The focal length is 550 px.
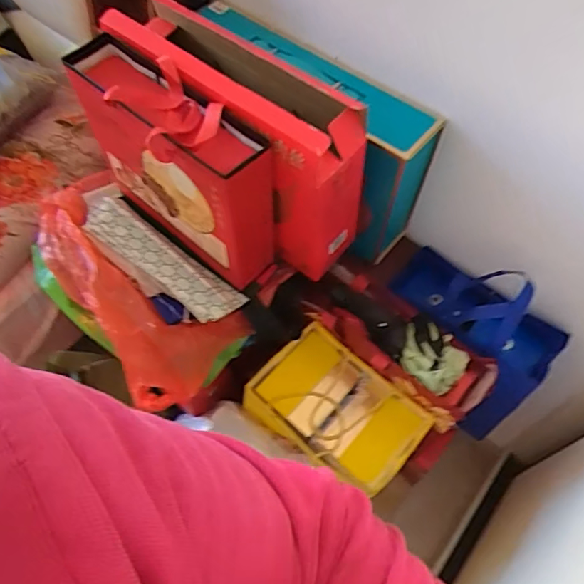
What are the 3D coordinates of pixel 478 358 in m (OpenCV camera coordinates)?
(0.308, 0.110, 0.903)

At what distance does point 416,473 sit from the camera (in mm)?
1181

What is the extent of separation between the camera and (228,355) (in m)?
0.94

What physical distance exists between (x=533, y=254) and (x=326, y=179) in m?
0.67

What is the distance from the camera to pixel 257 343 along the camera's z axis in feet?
3.14

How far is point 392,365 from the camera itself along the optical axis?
2.882 ft

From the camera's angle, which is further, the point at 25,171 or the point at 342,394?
the point at 25,171

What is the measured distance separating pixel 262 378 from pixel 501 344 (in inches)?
16.52

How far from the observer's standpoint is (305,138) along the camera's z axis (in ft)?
2.20

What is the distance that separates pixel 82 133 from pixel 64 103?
0.248 feet

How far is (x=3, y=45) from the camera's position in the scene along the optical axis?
4.047 ft

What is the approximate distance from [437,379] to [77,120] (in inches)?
35.25

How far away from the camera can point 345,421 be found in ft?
3.14

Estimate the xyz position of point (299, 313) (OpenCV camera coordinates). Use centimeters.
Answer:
(1.3, 3.7, 94.1)

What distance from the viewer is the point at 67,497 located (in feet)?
0.60

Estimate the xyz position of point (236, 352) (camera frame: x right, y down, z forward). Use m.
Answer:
(-0.096, 0.103, 0.940)

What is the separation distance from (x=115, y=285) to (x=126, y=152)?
0.21 metres

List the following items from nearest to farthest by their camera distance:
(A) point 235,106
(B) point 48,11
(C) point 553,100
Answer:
(A) point 235,106, (C) point 553,100, (B) point 48,11

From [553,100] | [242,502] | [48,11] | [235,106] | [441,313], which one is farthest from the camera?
[48,11]

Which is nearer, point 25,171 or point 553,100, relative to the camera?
point 553,100

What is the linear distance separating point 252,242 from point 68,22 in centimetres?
66.3

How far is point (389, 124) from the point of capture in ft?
2.59

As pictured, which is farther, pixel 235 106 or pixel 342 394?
pixel 342 394
